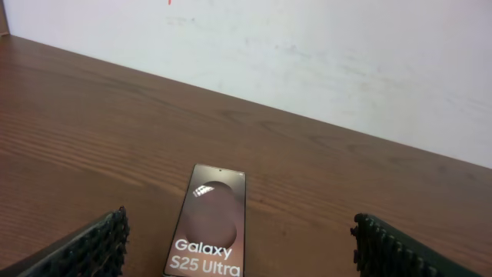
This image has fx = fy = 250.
Gripper-to-phone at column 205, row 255 alignment offset, please. Answer in m.
0.041 m left / 0.139 m down.

How much reach is still needed along the approach axis to get level with the phone, in m?
0.099 m.

